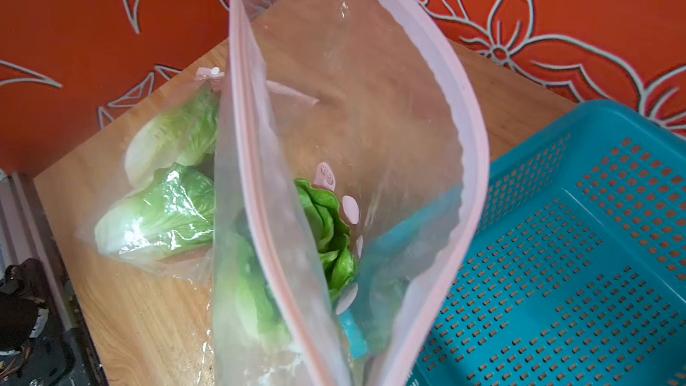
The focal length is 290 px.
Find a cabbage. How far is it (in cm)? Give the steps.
Location: (157, 223)
Opposite edges: (146, 187), (168, 256)
Apparent span = sqrt((168 - 146)^2 + (256 - 187)^2) = 72 px
Actual span: about 8.1 cm
Distance = focal length * actual span / apparent span = 290 * 8.1 / 72 = 32.6 cm
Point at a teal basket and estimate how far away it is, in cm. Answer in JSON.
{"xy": [597, 361], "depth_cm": 29.8}
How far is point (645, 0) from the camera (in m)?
0.32
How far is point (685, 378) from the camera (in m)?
0.28
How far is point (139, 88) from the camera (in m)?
0.60
